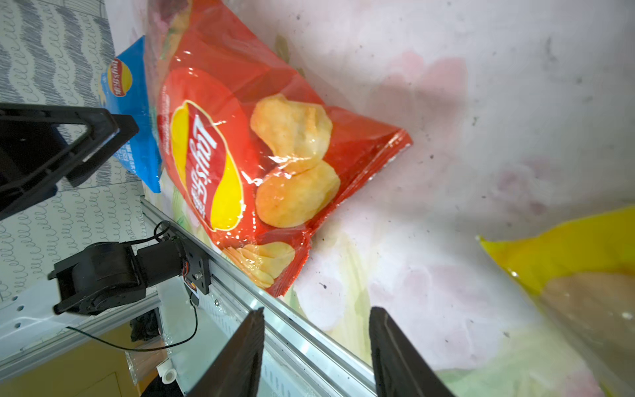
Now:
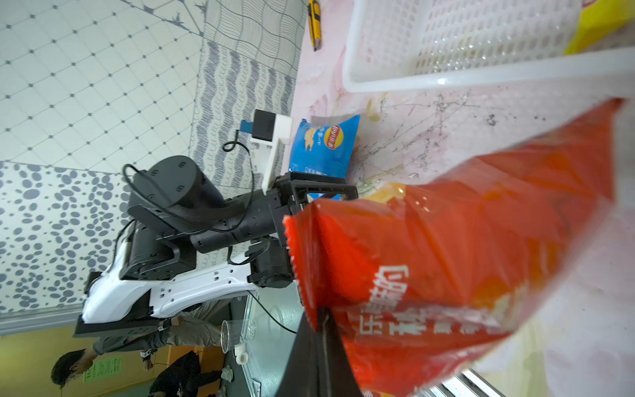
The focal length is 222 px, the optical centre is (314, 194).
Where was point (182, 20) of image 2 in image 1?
out of view
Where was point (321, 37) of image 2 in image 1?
out of view
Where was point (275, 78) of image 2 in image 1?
[77, 22]
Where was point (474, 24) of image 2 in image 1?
out of view
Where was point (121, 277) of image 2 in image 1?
out of view
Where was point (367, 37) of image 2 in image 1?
out of view
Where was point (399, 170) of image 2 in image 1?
hidden
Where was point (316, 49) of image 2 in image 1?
out of view
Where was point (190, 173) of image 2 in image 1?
moved
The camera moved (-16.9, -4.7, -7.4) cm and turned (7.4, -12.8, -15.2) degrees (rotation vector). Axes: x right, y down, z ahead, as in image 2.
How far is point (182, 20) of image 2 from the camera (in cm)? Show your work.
Same point in image 1: out of view, so can't triangulate
Depth ≈ 53.3 cm
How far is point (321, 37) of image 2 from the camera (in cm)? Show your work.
Same point in image 1: out of view, so can't triangulate
Depth ≈ 57.4 cm
